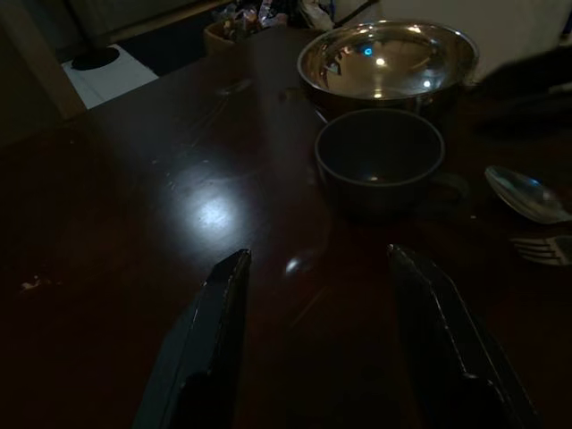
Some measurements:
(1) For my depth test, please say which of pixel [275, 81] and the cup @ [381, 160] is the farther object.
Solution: Pixel [275, 81]
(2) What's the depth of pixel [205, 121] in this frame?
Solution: 43.9 centimetres
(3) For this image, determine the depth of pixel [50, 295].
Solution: 28.4 centimetres
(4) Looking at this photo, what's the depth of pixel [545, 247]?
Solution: 24.9 centimetres
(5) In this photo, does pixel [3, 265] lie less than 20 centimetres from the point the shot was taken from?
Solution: No
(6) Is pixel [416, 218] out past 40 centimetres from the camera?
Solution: No
